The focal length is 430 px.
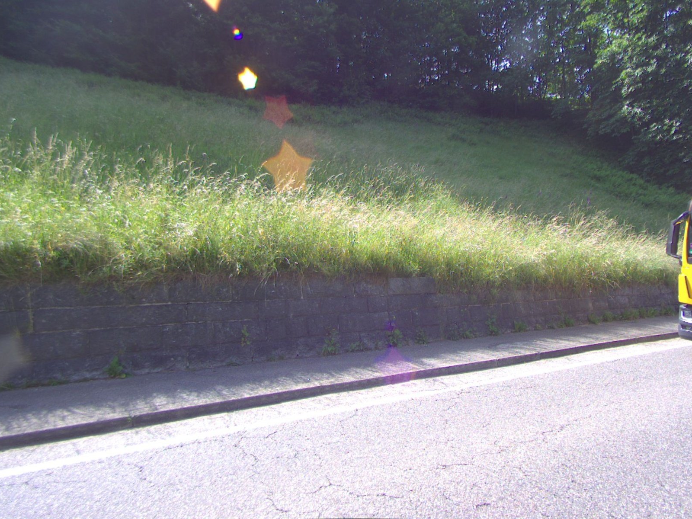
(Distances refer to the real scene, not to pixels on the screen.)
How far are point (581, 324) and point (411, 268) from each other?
4.40m

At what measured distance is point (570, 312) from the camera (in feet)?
32.8

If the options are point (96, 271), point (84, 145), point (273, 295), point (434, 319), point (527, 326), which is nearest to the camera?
point (96, 271)

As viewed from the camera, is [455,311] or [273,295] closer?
[273,295]

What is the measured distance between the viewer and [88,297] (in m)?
5.47

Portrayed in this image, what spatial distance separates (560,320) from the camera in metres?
9.72

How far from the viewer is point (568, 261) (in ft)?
34.6

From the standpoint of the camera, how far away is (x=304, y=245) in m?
7.48

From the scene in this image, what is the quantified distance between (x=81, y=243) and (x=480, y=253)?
7496mm

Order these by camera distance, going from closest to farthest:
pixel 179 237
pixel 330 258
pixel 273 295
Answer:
pixel 179 237 < pixel 273 295 < pixel 330 258

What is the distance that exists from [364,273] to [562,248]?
5934 mm

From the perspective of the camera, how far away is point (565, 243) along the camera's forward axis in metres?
10.4

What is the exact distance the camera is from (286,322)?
21.7 ft

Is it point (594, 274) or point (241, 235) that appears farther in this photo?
point (594, 274)

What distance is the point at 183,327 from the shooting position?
5923 mm

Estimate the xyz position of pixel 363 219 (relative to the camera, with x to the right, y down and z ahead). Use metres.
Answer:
(0.38, -0.79, 8.75)

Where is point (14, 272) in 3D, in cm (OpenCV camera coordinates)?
(-393, 15, 517)

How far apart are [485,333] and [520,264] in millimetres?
2020

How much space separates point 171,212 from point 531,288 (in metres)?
7.58

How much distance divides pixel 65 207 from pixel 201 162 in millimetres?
6155

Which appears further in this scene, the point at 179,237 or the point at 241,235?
the point at 241,235

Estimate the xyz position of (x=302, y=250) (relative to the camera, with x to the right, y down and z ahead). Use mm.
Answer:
(-734, -153, 7214)

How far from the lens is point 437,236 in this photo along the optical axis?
8.66 meters
